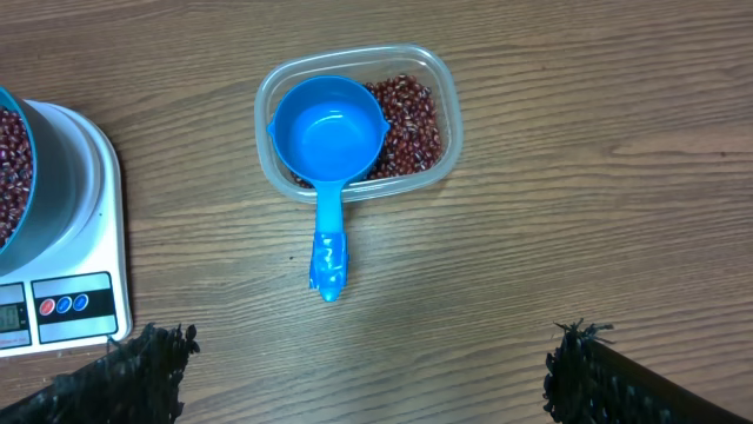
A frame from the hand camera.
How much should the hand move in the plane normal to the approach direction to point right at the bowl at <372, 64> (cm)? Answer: left: 0.3 centimetres, up: 5.0 centimetres
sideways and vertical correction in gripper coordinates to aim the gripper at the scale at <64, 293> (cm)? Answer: left: 27.0 centimetres, down: 13.1 centimetres
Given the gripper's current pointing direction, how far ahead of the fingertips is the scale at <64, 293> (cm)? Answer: 19.5 centimetres
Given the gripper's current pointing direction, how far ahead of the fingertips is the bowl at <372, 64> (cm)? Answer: 26.3 centimetres
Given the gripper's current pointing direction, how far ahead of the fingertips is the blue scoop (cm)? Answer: 26.3 centimetres
